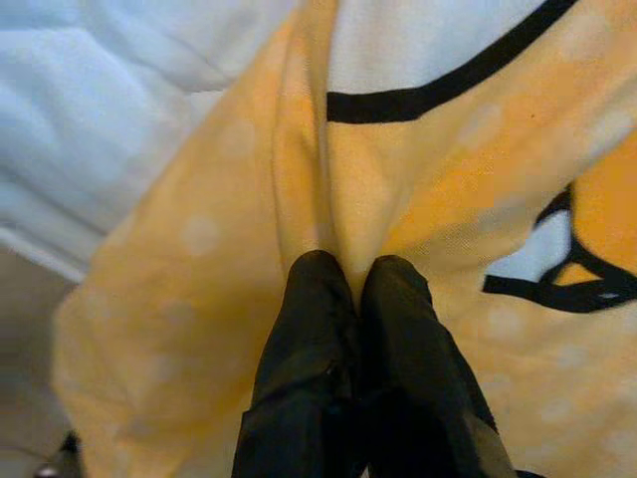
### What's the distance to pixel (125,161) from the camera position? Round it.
12 centimetres

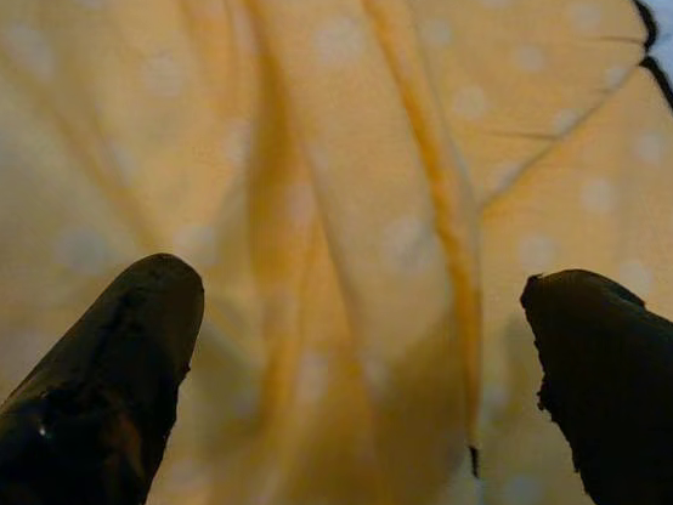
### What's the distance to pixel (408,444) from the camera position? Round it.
12 centimetres

